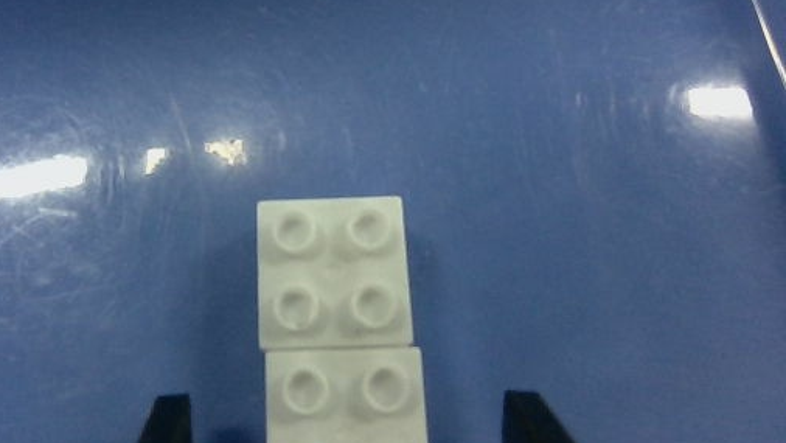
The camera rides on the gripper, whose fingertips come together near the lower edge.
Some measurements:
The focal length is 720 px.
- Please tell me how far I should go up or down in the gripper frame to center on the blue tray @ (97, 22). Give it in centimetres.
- 9.2 cm up
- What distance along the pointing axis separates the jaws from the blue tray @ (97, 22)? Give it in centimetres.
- 5.0 cm
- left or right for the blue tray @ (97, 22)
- left
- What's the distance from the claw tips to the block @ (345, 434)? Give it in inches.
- 0.5 in
